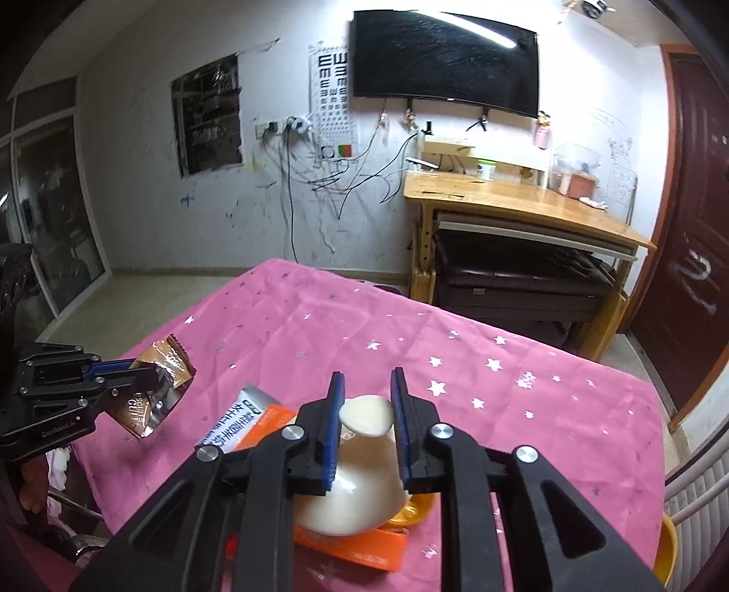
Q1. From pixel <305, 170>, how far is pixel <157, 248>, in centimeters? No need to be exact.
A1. 168cm

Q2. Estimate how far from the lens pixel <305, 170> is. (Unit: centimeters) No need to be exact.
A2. 158cm

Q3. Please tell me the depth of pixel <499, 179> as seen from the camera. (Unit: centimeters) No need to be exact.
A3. 140cm

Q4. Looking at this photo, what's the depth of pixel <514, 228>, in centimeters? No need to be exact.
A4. 97cm

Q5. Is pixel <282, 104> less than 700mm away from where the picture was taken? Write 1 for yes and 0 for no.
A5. 0

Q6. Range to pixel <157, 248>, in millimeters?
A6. 2064mm

